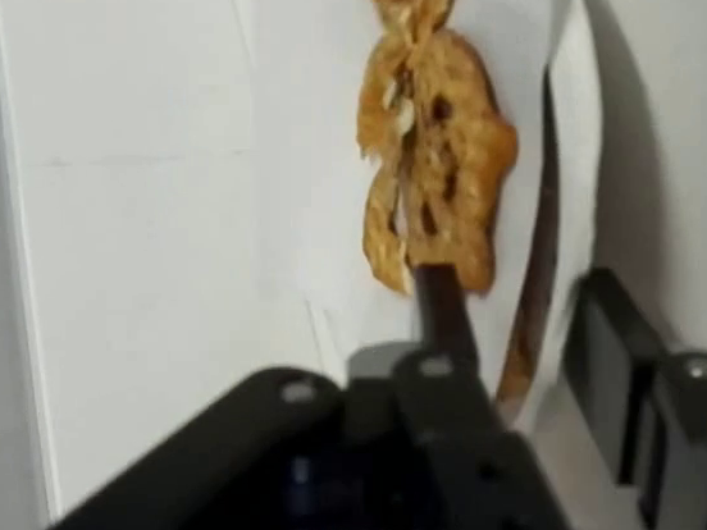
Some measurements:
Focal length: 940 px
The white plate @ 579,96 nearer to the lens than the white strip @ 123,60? yep
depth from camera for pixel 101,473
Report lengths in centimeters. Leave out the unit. 34.2
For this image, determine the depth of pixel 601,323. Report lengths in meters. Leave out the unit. 0.156
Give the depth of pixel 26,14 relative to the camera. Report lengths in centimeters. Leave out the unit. 39.9
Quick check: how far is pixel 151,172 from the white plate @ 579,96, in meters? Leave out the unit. 0.246
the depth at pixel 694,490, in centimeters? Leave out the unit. 11.3
